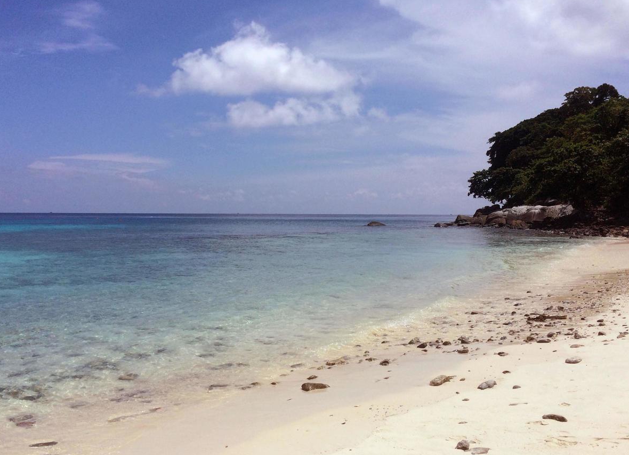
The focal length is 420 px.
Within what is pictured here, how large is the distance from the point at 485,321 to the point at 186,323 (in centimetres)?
736

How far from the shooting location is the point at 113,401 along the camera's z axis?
6.38 meters

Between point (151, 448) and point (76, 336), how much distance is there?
19.5ft

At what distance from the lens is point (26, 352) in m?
8.49

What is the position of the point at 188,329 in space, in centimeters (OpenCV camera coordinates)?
(-301, 245, 1013)

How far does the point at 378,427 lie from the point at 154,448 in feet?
8.28

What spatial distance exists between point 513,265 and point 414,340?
13.6 m

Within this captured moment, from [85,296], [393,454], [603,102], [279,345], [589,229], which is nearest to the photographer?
[393,454]

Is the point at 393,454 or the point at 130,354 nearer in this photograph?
the point at 393,454

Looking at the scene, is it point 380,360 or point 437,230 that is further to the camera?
point 437,230

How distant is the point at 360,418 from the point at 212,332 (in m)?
5.78

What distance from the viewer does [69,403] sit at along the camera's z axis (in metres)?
6.28

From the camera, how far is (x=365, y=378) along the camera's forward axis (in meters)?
6.74

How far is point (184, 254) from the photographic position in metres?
29.2

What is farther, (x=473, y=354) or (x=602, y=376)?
(x=473, y=354)

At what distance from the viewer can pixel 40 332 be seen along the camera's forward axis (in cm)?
999

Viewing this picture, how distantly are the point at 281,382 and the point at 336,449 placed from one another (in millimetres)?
3008

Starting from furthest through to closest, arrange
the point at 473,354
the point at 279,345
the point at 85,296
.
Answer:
the point at 85,296, the point at 279,345, the point at 473,354

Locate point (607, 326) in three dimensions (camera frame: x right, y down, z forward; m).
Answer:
(5.64, 1.91, 8.13)

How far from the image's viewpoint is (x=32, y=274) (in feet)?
63.9

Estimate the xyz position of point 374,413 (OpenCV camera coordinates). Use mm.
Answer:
(718, 2235, 5069)

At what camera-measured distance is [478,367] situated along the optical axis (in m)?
6.44

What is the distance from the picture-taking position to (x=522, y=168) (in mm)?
68884
